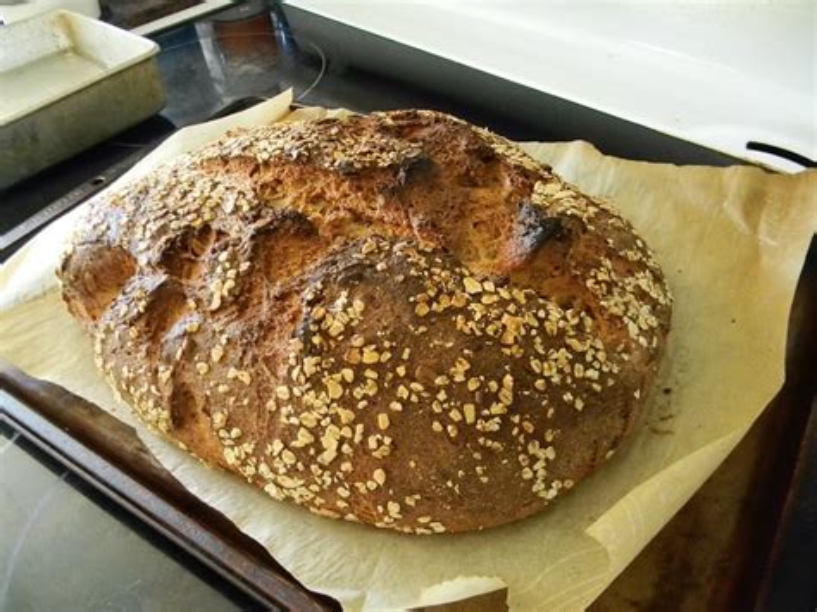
> how big is the round loaf of bread lengthwise
I need it in inches.
12
> Say the depth of the round loaf of bread. I need it in inches.
24
